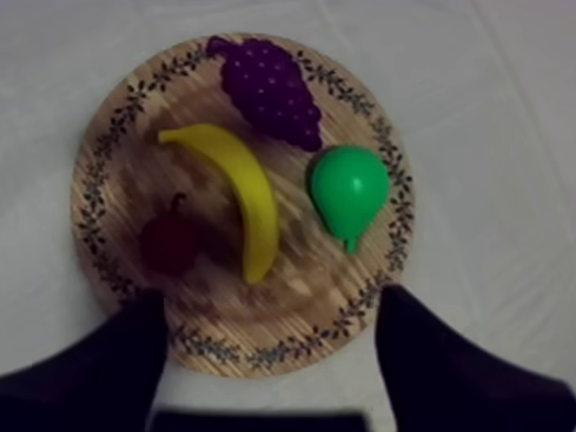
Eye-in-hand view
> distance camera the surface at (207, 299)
Approx. 38 centimeters
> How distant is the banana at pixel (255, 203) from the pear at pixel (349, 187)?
Approx. 8 centimeters
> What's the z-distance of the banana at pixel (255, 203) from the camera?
Approx. 36 centimeters
